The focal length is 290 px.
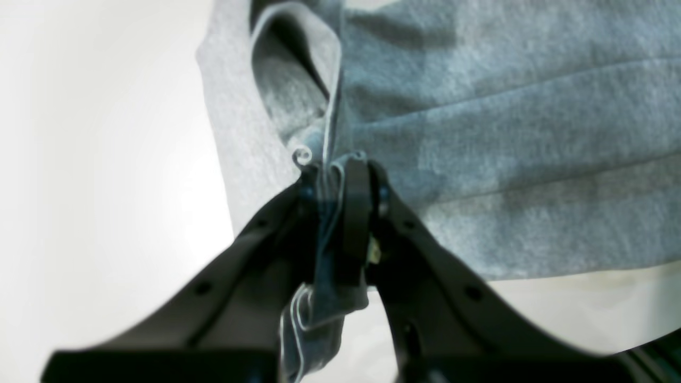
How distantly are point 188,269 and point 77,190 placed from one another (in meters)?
0.11

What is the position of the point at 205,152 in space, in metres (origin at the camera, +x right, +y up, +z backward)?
(-0.099, 0.030, -0.203)

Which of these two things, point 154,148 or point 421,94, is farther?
point 154,148

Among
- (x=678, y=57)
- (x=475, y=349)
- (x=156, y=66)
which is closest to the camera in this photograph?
(x=475, y=349)

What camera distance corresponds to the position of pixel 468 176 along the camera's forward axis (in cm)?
15.0

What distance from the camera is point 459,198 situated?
0.500 ft

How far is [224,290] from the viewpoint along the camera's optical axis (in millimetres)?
61

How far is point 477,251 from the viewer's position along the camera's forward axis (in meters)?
0.16

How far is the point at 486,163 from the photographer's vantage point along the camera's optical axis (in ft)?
0.49

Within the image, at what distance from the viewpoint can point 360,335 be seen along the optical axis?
8.23 inches

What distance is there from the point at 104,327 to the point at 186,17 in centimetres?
26.2

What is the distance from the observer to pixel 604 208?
5.94 inches

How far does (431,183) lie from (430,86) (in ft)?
0.17

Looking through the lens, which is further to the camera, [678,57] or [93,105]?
[93,105]

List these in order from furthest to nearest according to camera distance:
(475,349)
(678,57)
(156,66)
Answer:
(156,66)
(678,57)
(475,349)

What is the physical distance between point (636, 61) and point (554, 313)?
150 mm

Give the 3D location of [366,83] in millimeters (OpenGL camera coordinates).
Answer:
(11, 57, -148)

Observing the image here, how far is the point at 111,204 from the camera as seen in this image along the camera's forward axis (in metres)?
0.22

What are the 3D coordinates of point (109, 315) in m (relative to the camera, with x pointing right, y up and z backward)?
(-0.202, -0.103, -0.244)

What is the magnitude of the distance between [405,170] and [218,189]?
13.5 centimetres

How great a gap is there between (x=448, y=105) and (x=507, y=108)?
0.03 metres

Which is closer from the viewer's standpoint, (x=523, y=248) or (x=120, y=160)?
(x=523, y=248)

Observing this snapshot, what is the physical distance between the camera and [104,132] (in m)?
0.21
